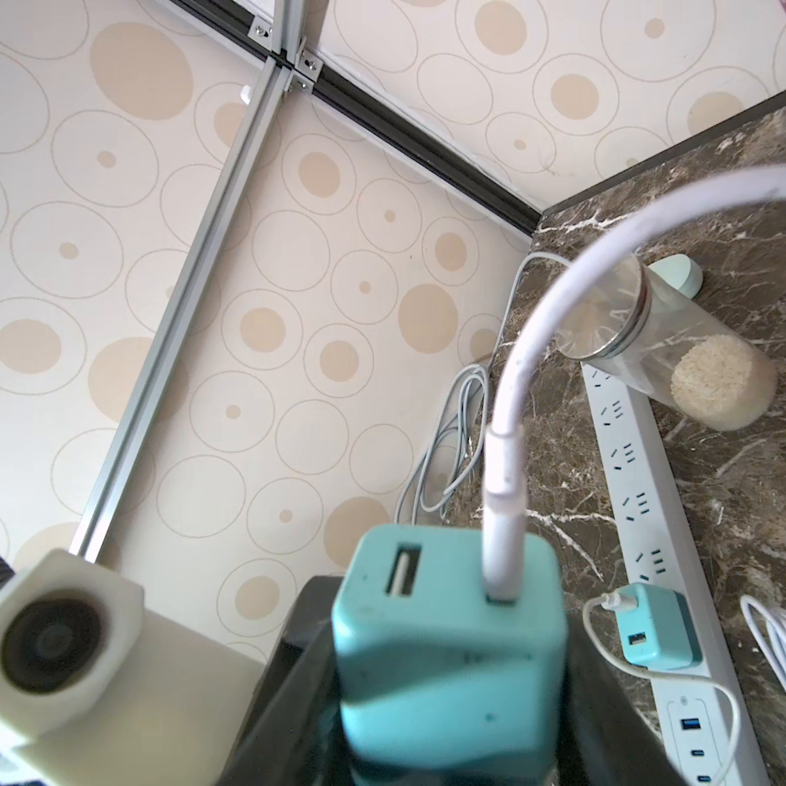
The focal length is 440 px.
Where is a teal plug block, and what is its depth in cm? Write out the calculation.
Pixel: (450, 664)
Endpoints: (334, 639), (564, 661)
Apparent size = √((564 - 334)² + (661 - 639)²) = 231 px
Physical size ≈ 3.8 cm
Depth = focal length × physical size / apparent size = 440 × 3.8 / 231 = 7.2 cm
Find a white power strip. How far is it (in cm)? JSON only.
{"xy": [655, 538], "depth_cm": 32.6}
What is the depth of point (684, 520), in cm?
33.8
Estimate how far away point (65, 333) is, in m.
0.518
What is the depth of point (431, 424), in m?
0.729
